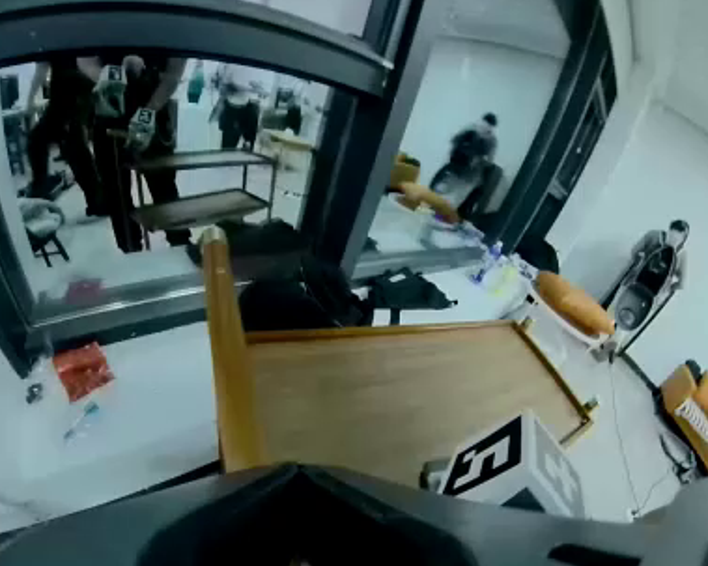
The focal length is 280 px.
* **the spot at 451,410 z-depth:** 15.4 inches
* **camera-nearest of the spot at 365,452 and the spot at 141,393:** the spot at 365,452
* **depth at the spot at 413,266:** 53.7 inches
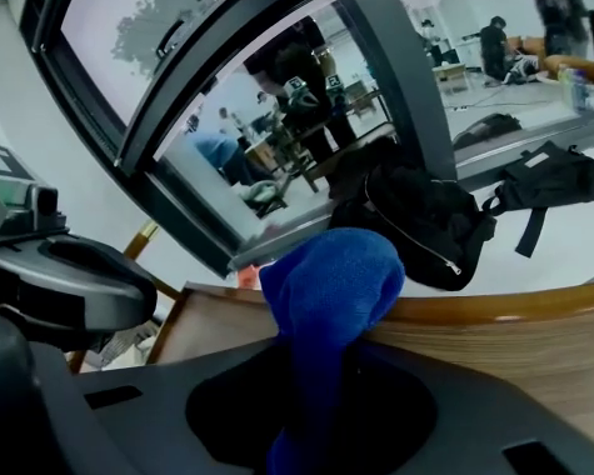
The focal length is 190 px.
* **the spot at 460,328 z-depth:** 2.6 inches
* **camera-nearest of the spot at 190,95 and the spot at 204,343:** the spot at 204,343
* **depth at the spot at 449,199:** 13.8 inches
